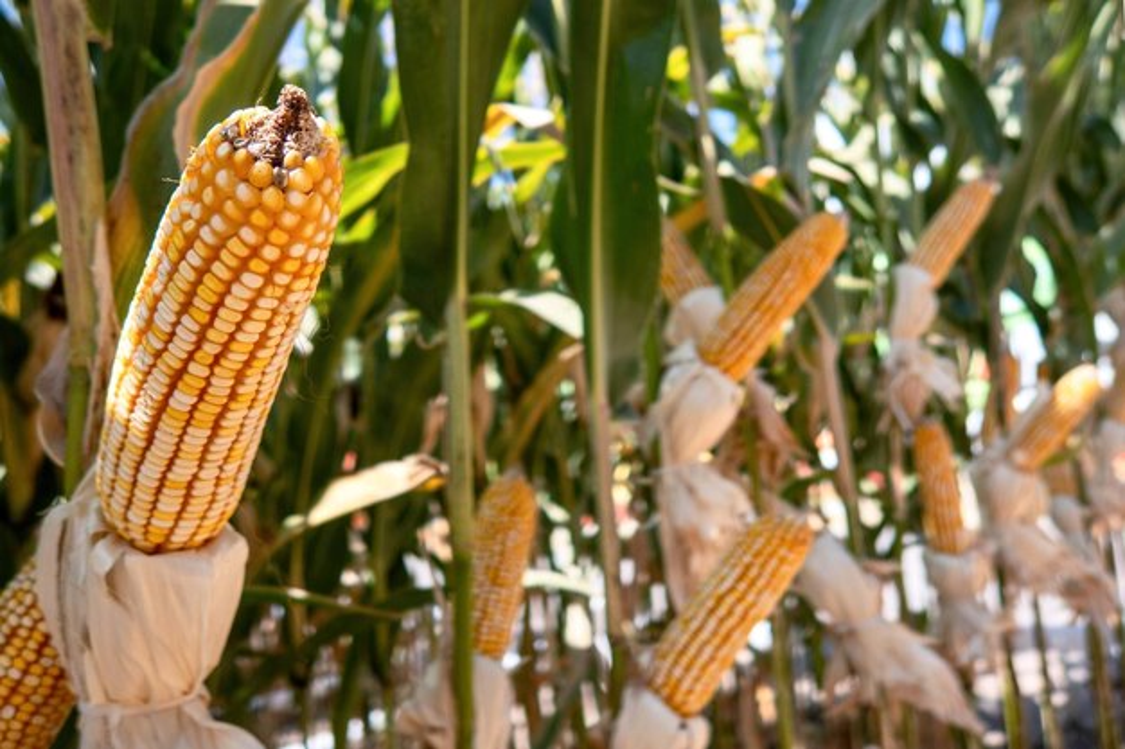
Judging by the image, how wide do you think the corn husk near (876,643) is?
About 0.07 m.
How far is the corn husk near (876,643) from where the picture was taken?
About 1.29 m.
